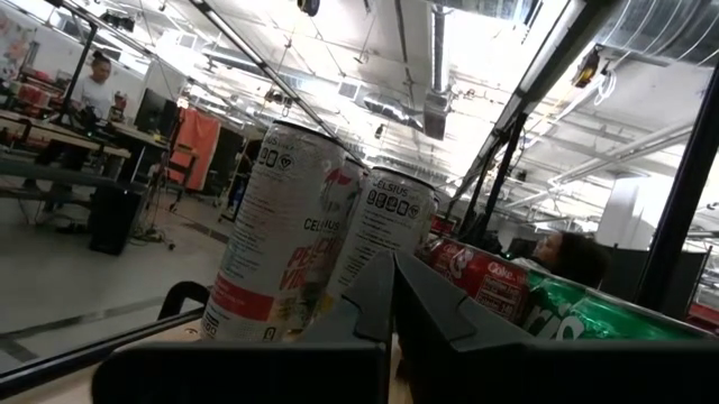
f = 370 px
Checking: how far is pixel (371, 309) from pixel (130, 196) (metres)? 3.616 metres.
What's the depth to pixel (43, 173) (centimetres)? 285.8 centimetres.
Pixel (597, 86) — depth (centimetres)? 344.4 centimetres.
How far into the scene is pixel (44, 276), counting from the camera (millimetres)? 2341 millimetres.
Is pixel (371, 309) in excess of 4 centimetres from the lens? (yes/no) Yes.
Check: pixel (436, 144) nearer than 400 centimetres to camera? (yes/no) No.
